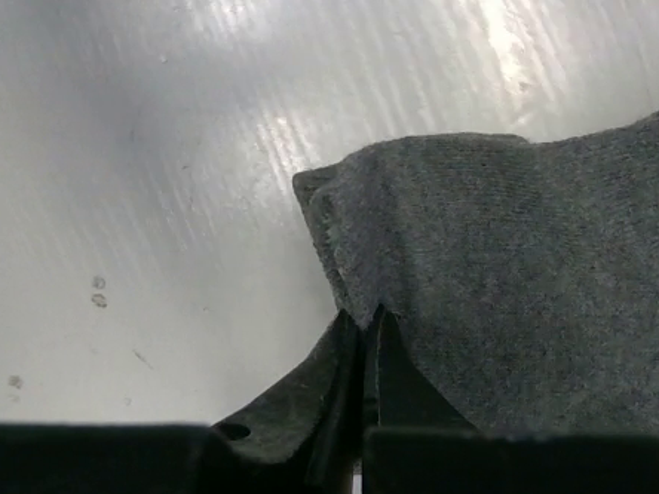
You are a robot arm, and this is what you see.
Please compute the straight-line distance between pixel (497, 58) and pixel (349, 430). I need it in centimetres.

10

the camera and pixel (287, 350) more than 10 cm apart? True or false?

true

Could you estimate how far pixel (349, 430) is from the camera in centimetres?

8

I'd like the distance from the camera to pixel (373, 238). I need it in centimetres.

14

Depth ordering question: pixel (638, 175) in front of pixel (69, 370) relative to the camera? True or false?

true

